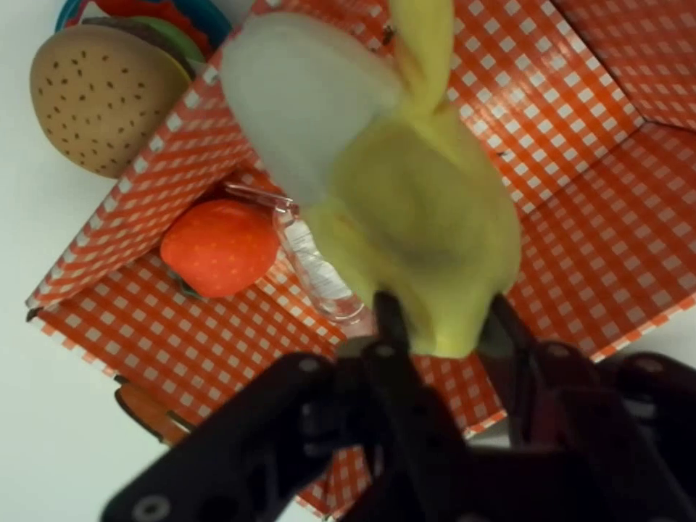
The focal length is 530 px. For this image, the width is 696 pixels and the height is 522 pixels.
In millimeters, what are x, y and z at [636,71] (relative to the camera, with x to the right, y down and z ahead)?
(121, -80, 228)

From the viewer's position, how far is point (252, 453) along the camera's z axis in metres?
0.094

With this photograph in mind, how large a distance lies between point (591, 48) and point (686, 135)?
5.6 cm

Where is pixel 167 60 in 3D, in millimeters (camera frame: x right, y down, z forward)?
(-72, -80, 210)

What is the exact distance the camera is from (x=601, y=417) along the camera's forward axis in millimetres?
97

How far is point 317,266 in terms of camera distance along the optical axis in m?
0.295

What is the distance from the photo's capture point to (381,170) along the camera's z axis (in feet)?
0.477

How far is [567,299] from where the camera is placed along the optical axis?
0.770 ft

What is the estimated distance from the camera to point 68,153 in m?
0.221

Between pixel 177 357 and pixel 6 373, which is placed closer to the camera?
pixel 177 357

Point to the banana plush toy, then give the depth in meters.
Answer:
[420,211], 0.146 meters

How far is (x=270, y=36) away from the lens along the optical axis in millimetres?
139

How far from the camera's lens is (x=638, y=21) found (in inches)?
7.71

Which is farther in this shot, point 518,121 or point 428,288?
point 518,121

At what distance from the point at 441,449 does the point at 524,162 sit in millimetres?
213

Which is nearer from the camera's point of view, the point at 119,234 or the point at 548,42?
the point at 119,234

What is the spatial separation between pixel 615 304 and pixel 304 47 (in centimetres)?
15.8

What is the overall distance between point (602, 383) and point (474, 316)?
0.046 m

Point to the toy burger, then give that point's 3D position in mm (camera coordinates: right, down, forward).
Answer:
[101,94], at (-95, -64, 203)
